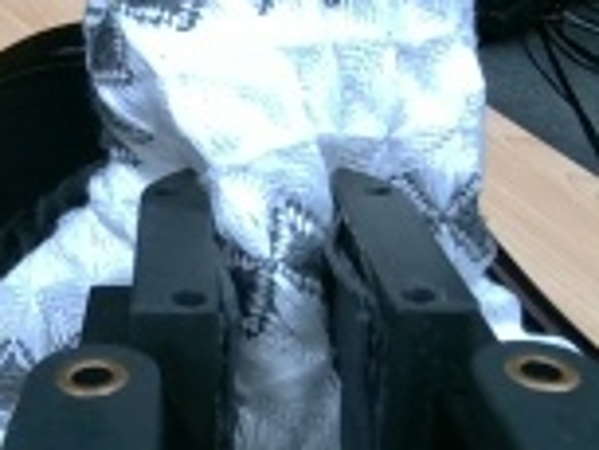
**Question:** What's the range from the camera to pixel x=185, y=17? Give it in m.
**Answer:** 0.095 m

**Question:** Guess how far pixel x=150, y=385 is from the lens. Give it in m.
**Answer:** 0.066 m

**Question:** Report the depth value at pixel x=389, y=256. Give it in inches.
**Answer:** 3.3 in

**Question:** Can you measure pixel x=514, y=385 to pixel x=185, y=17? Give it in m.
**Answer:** 0.053 m

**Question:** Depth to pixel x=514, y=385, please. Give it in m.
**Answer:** 0.069 m

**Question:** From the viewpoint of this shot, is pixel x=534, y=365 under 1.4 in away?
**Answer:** No

